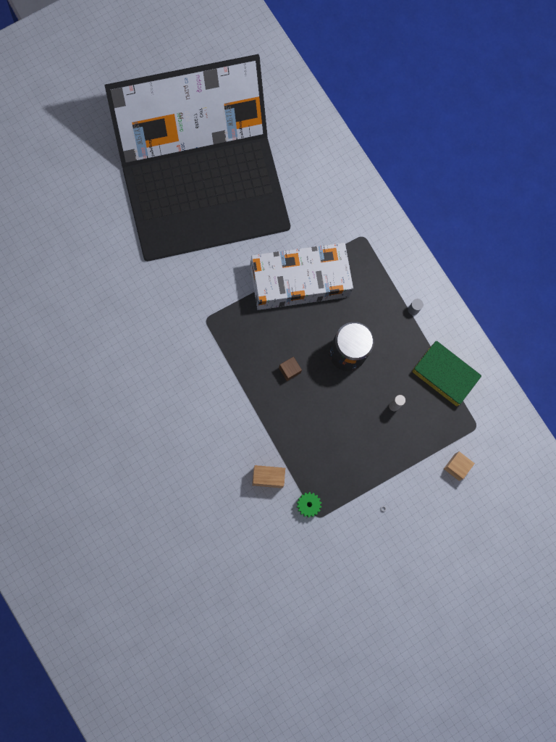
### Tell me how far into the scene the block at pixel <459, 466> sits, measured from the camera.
Close to 2.11 m.

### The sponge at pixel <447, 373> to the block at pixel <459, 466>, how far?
~0.18 m

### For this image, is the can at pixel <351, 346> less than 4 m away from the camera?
yes

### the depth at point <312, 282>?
Close to 2.14 m.

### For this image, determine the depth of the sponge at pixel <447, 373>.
It's 2.16 m away.

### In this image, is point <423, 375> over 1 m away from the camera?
yes

